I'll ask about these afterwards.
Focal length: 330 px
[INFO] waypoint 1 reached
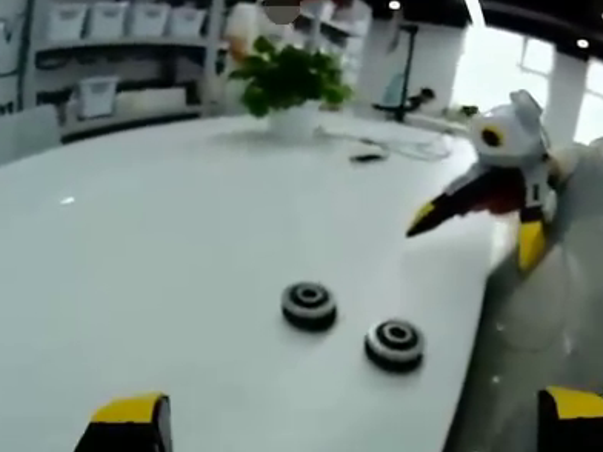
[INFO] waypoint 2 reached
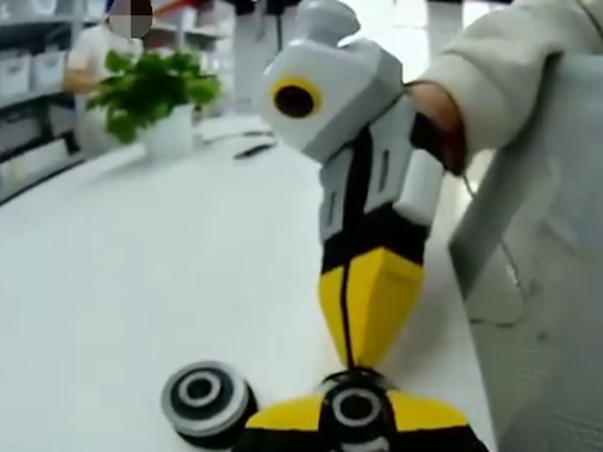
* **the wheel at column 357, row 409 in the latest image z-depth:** 11.7 centimeters
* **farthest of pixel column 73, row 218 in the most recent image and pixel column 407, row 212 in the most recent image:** pixel column 73, row 218 in the most recent image
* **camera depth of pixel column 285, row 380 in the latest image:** 15.5 centimeters
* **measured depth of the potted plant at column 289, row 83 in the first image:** 83.0 centimeters
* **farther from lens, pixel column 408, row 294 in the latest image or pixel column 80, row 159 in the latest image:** pixel column 80, row 159 in the latest image
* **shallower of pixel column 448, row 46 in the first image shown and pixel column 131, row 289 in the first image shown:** pixel column 131, row 289 in the first image shown
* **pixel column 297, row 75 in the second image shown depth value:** 16.0 centimeters
